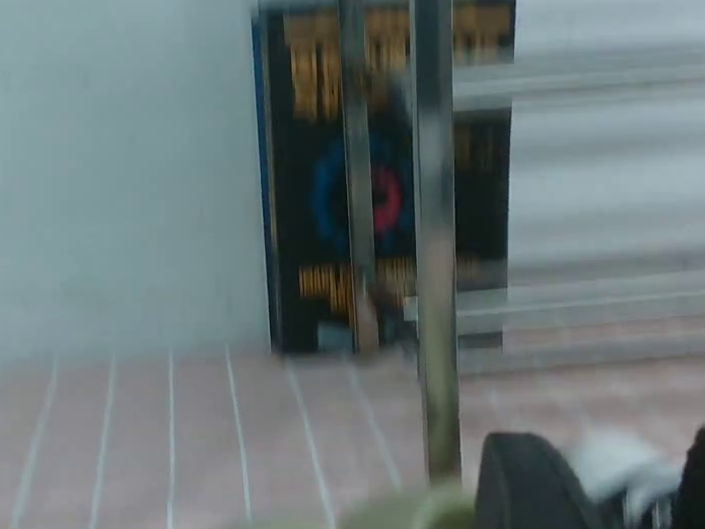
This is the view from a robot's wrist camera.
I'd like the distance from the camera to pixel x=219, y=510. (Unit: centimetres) It's 55.1 centimetres away.
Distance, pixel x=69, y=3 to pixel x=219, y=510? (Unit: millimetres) 388 millimetres or so.
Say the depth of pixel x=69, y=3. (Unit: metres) About 0.672 metres.
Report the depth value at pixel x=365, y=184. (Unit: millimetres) Looks like 705 millimetres.
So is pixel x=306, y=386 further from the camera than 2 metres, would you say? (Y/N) N
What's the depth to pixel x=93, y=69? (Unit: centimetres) I'd say 69.4 centimetres.
